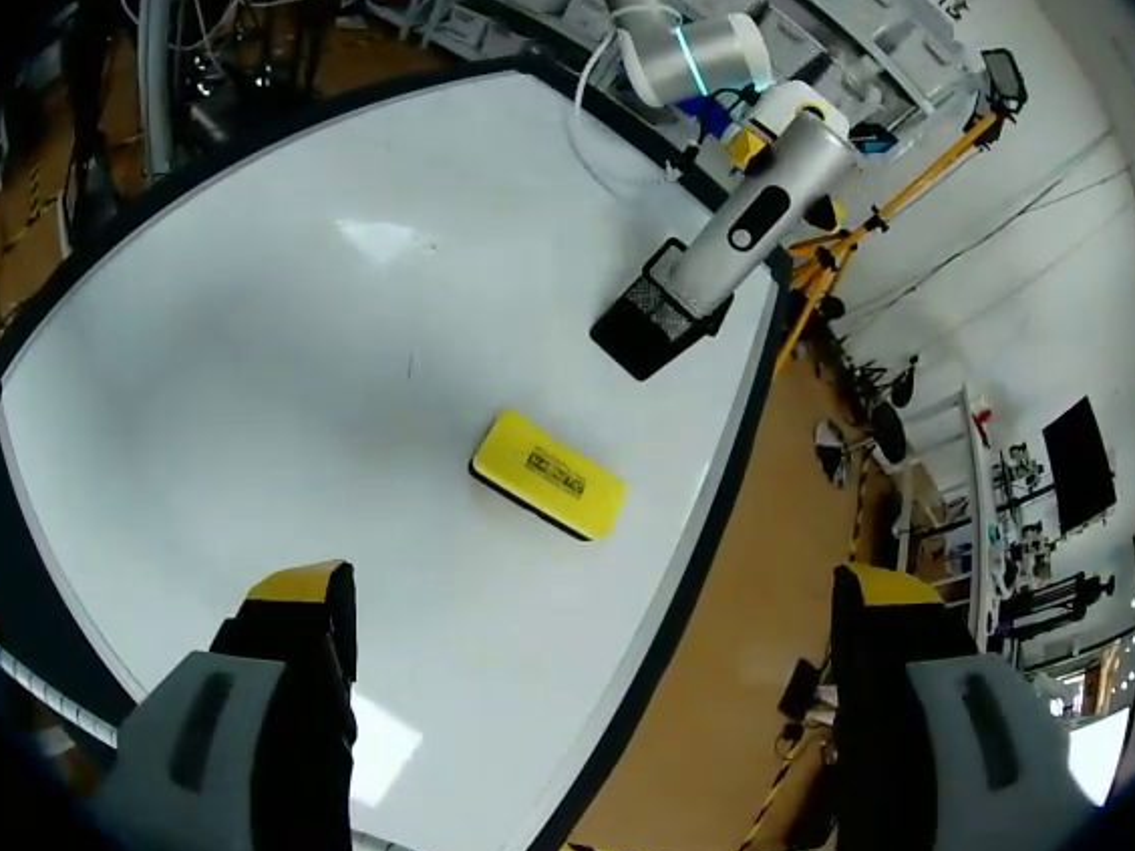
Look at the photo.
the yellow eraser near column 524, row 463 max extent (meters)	0.105
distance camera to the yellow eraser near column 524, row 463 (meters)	0.278
